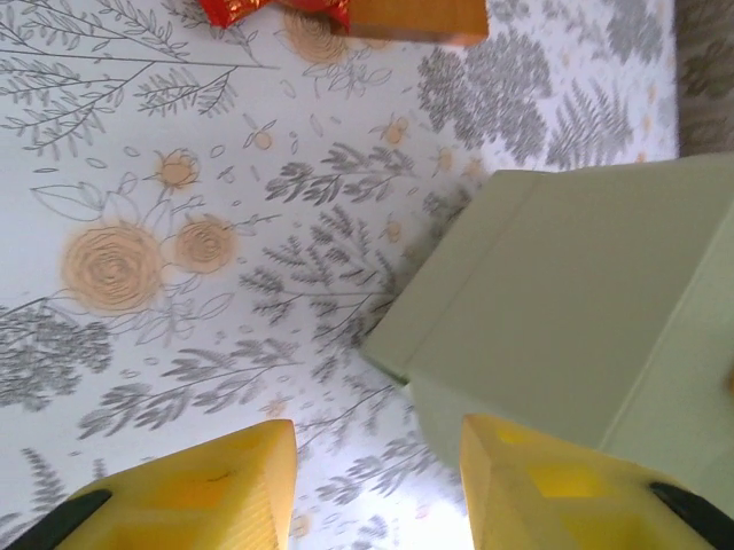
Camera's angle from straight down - 34°
